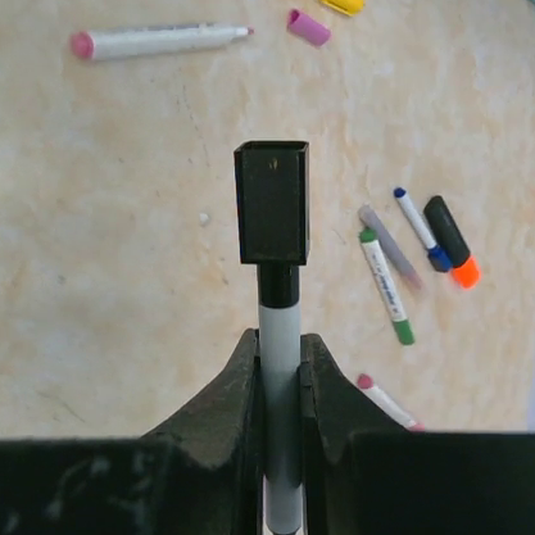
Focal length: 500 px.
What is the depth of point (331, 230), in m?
0.386
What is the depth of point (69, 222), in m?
0.259
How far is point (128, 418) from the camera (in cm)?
29.5
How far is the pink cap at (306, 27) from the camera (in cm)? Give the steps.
True span ≈ 3.1 cm
Edges: (289, 17), (328, 40)
Span in pixels = √((328 − 289)² + (40 − 17)²) = 45 px
Distance from the camera = focal length × true span / span in pixels = 500 × 3.1 / 45 = 34.4 cm
